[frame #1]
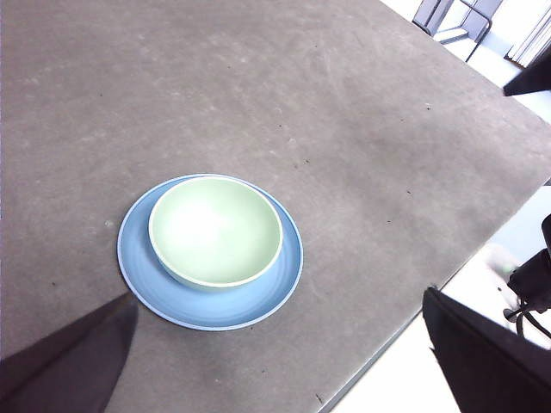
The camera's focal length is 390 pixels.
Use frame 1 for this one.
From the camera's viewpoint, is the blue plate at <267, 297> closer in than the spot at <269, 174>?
Yes.
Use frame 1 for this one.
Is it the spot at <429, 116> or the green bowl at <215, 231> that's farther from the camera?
The spot at <429, 116>.
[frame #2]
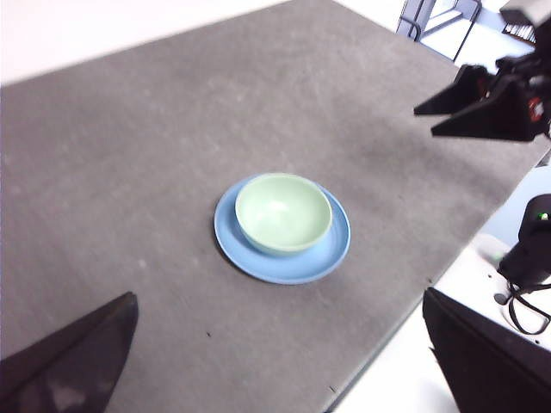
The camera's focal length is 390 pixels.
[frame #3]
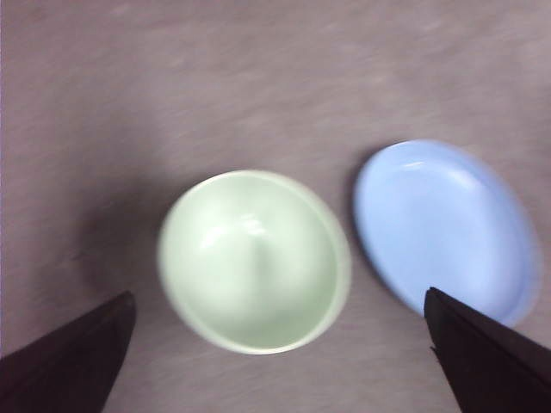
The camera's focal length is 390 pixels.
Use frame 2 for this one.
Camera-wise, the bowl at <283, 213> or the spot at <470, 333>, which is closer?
The spot at <470, 333>.
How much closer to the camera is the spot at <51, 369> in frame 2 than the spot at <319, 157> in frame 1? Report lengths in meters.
0.511 m.
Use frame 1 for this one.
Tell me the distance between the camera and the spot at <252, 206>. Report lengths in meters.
0.454 m.
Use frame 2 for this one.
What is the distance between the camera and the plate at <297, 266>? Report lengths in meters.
0.539 m.
